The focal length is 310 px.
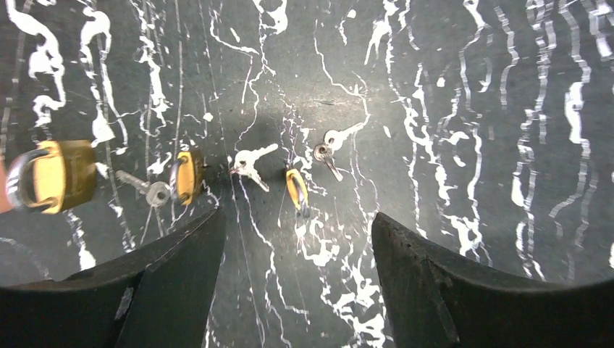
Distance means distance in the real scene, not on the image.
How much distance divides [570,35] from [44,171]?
410 millimetres

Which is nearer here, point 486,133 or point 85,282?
point 85,282

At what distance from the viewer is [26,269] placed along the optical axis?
0.245m

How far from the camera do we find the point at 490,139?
10.46 inches

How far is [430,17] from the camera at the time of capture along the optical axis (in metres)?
0.246

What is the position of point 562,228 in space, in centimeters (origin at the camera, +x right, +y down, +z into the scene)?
(24.1, 4.8, 28.5)

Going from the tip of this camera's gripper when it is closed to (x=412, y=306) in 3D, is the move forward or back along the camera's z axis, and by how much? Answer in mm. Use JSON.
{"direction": "back", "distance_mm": 55}

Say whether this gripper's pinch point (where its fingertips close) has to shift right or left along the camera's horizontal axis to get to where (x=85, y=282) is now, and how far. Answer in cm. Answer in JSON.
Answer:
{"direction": "left", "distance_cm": 4.0}

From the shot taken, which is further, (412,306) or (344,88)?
(344,88)

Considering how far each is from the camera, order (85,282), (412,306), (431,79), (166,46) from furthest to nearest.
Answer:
(431,79) > (166,46) > (412,306) > (85,282)

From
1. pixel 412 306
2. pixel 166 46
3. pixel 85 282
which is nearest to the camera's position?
pixel 85 282

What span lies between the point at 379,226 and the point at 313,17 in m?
0.178

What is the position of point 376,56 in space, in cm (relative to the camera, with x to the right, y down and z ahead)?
(6.0, -9.5, 24.7)

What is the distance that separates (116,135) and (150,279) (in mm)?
200

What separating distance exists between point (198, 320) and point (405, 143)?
20.8 centimetres

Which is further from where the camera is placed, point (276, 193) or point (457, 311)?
point (276, 193)

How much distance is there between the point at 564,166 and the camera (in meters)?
0.276

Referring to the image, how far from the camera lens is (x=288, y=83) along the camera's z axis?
244 millimetres

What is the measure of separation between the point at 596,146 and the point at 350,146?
22.5 cm

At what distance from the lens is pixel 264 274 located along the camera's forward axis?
0.265 metres

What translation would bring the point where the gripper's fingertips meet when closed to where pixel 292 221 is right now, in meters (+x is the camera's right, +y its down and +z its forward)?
(-0.005, 0.019, 0.111)

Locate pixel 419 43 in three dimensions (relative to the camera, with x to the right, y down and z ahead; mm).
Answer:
(94, -107, 248)

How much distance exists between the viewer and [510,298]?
50 mm

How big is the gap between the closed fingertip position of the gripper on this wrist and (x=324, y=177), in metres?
0.111

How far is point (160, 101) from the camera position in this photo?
23.7 cm

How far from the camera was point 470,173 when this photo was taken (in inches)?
10.57

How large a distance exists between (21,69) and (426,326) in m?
0.300
